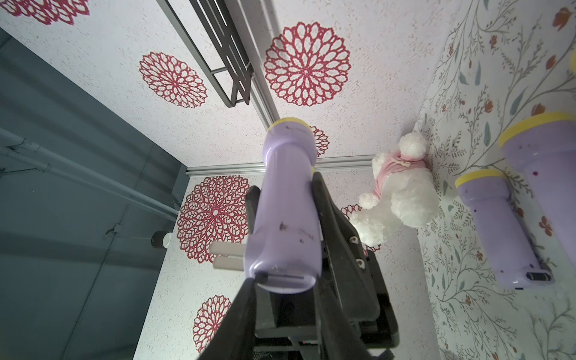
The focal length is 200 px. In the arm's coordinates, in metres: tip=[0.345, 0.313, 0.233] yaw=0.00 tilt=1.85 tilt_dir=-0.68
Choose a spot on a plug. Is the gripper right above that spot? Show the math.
Plug: at (284, 276)
Going straight down, the gripper lands at: (289, 291)
Error right in the picture ≈ -0.009 m
Error up in the picture ≈ -0.008 m (as if seen from straight overhead; perspective puts the point's pixel above the landing spot)
Picture right, in the arm's axes = (cos(yaw), sin(yaw)) = (cos(0.00), sin(0.00)) = (1.000, 0.000)
Picture up, in the arm's axes = (-sin(yaw), cos(yaw)) = (0.000, 1.000)
Move = error right × picture right + error up × picture up = -0.009 × (1.000, 0.000) + (-0.008) × (0.000, 1.000) = (-0.009, -0.008) m
Goal = tip + move = (0.345, 0.313) + (-0.009, -0.008) = (0.336, 0.305) m
Distance to move = √((-0.009)² + (-0.008)²) = 0.012 m
Lined up (within 0.02 m)? 0.012 < 0.02, so yes
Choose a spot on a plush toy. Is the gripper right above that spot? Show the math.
Plush toy: at (402, 200)
Going straight down, the gripper lands at: (289, 291)
Error right in the picture ≈ 0.310 m
Error up in the picture ≈ -0.062 m (as if seen from straight overhead; perspective puts the point's pixel above the landing spot)
Picture right, in the arm's axes = (cos(yaw), sin(yaw)) = (cos(0.00), sin(0.00)) = (1.000, 0.000)
Picture up, in the arm's axes = (-sin(yaw), cos(yaw)) = (0.000, 1.000)
Move = error right × picture right + error up × picture up = 0.310 × (1.000, 0.000) + (-0.062) × (0.000, 1.000) = (0.310, -0.062) m
Goal = tip + move = (0.345, 0.313) + (0.310, -0.062) = (0.655, 0.251) m
Distance to move = √(0.310² + (-0.062)²) = 0.316 m
Lined up (within 0.02 m)? 0.316 ≥ 0.02, so no
